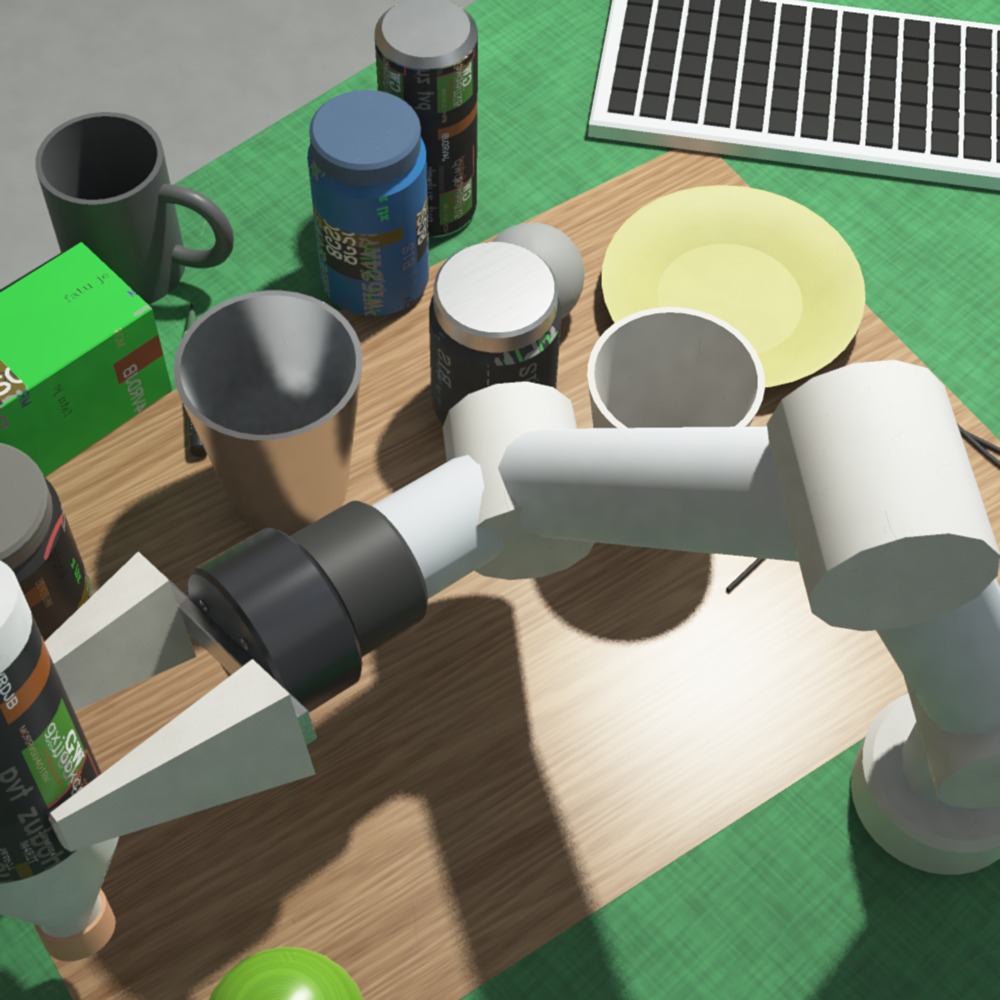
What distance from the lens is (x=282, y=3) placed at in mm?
2332

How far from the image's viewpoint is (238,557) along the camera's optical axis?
671 millimetres

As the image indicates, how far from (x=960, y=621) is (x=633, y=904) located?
9.38 inches

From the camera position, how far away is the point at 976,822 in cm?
73.0

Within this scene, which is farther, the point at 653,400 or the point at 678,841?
the point at 653,400

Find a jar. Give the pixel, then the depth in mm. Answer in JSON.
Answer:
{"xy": [369, 201], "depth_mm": 839}

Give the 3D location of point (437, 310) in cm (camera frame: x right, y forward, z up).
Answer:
(-3.0, 81.0, 9.2)

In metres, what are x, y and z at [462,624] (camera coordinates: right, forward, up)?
(-0.018, 0.819, -0.061)

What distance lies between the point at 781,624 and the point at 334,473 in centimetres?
23.1

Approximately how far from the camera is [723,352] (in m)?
0.808

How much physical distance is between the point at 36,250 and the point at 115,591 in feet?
4.881

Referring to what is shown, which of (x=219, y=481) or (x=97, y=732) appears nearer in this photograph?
(x=97, y=732)

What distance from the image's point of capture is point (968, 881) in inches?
29.62

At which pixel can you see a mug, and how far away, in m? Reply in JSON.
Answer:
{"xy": [129, 219], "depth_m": 0.867}

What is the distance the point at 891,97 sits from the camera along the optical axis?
0.998 m

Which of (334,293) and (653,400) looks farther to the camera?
(334,293)

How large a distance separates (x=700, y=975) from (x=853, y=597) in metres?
0.266

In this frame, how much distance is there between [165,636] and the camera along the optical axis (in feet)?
2.305

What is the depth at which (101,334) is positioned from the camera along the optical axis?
82.4cm
